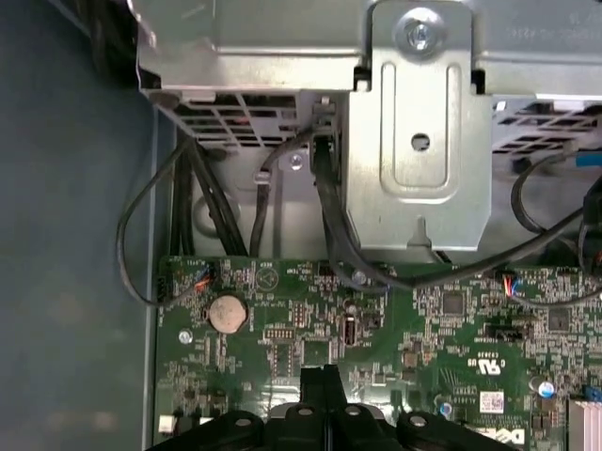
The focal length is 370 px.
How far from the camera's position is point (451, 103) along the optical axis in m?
0.125

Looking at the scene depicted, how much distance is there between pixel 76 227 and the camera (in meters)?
0.138

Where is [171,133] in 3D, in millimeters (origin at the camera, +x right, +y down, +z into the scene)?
(-72, -54, 210)

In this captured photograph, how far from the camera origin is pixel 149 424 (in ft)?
0.659

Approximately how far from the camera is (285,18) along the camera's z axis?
0.416 ft

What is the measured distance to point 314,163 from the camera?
0.145 m

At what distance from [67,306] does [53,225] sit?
0.030 meters

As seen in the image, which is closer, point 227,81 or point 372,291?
point 227,81

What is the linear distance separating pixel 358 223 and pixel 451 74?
59 mm

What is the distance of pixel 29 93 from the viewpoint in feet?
0.369

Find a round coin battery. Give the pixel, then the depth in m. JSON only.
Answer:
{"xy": [227, 314], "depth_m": 0.200}

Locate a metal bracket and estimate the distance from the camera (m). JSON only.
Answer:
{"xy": [418, 140], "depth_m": 0.127}

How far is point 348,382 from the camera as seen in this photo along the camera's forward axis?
0.204 m

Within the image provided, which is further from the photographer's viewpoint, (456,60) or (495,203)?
(495,203)

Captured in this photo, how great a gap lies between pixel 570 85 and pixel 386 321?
5.32 inches

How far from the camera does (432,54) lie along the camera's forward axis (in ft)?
0.412

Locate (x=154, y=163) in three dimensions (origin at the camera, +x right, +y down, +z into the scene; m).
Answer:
(-0.077, -0.035, 0.199)

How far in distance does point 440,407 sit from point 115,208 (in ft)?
0.625
